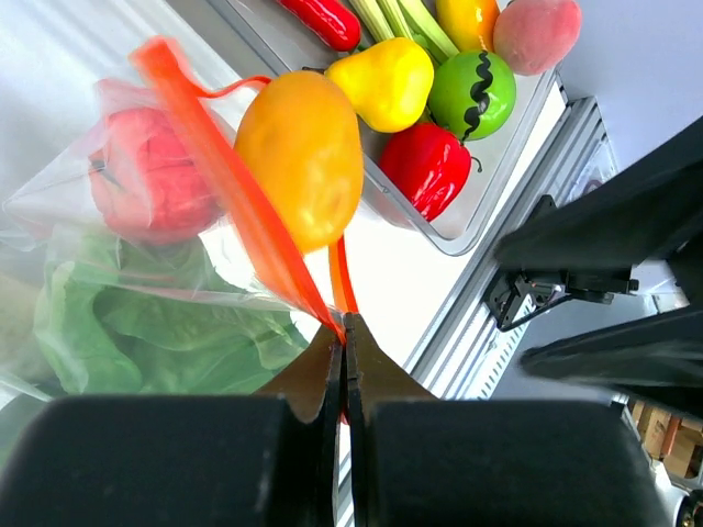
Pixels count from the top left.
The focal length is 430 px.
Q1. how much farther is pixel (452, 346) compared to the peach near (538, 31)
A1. I'd say 13.6 centimetres.

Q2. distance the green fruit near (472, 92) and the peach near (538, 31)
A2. That's roughly 8.8 centimetres.

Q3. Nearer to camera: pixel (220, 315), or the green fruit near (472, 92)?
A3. Pixel (220, 315) is the nearer one.

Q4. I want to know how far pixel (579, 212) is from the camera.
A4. Its depth is about 15.1 centimetres.

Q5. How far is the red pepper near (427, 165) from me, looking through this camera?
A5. 37.8 centimetres, roughly.

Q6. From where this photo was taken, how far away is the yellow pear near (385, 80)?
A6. 35.0 centimetres.

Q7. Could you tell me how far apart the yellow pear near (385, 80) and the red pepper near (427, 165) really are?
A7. It comes to 8.0 centimetres.

